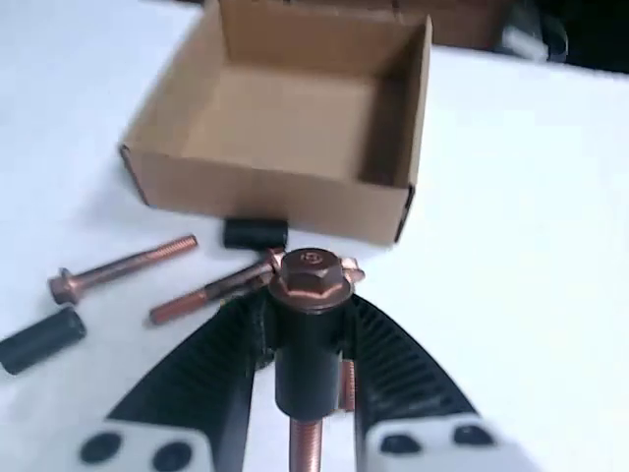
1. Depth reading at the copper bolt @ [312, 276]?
11 centimetres
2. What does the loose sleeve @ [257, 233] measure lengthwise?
4 centimetres
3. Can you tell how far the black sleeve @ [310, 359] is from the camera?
12 centimetres
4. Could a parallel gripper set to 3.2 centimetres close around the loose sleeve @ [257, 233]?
Yes
